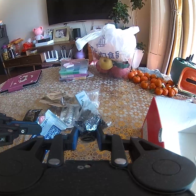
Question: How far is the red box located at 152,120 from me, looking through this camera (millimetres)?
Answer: The red box located at 152,120 sits about 213mm away.

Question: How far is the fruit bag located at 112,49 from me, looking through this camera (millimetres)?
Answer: The fruit bag located at 112,49 sits about 425mm away.

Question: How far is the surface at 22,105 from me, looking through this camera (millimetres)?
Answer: The surface at 22,105 sits about 373mm away.

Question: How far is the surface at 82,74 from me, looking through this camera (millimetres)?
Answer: The surface at 82,74 sits about 512mm away.

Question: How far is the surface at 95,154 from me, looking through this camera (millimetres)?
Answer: The surface at 95,154 sits about 236mm away.

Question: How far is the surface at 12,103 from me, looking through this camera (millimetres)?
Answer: The surface at 12,103 sits about 383mm away.

